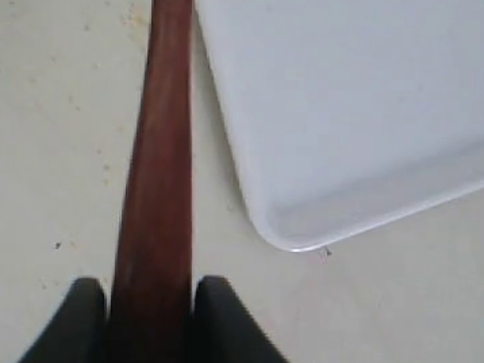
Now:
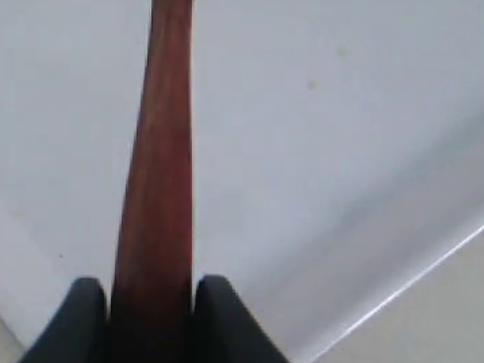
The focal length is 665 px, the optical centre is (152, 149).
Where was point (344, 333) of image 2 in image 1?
[376, 223]
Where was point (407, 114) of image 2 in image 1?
[433, 129]
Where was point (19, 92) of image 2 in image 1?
[266, 42]
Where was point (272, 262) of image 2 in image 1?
[350, 177]
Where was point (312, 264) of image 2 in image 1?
[368, 186]
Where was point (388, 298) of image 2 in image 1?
[400, 214]
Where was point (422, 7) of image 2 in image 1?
[455, 80]
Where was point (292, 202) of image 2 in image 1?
[369, 151]
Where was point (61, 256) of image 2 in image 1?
[257, 133]
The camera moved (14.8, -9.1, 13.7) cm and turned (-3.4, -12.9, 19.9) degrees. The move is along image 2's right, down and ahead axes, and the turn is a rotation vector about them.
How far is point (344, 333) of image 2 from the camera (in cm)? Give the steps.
In image 1: (376, 223)
Lens distortion: small
Corrected for the turn = (376, 223) rotated by (3.4, 12.9, -19.9) degrees = (563, 73)
Parallax in y = 73 − 333 = -260 px
Pixels from centre = 73 − 149 = -76 px
Depth = (focal length × move down − pixels from centre × move ahead) ÷ parallax = (665 × (-9.1) − (-76) × 13.7) ÷ (-260) = (-6051.5 − (-1041.2)) ÷ (-260) = -5010.3 ÷ (-260) = 19.3 cm
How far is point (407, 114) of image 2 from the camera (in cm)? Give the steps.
In image 1: (433, 129)
Lens distortion: small
Corrected for the turn = (433, 129) rotated by (3.4, 12.9, -19.9) degrees = (596, -52)
Parallax in x = 596 − 407 = 189 px
Pixels from centre = 596 − 152 = 444 px
Depth = (focal length × move right − pixels from centre × move ahead) ÷ parallax = (665 × 14.8 − 444 × 13.7) ÷ 189 = (9842 − 6082.8) ÷ 189 = 3759.2 ÷ 189 = 19.9 cm
